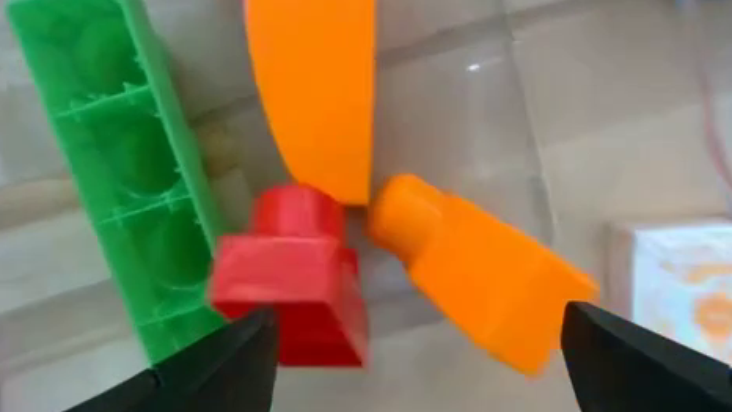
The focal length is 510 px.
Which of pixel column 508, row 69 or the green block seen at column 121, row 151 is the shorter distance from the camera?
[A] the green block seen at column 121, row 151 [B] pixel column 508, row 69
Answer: [A]
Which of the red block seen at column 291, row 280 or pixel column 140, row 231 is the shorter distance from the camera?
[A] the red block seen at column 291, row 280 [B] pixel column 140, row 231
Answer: [A]
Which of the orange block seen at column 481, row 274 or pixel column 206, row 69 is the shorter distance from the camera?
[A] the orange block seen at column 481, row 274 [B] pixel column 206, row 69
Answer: [A]
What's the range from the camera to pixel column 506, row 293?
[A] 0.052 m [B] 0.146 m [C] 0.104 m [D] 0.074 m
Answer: [B]
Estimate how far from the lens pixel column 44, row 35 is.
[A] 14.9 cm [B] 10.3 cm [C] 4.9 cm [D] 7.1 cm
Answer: [A]
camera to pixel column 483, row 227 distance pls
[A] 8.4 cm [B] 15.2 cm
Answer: [B]
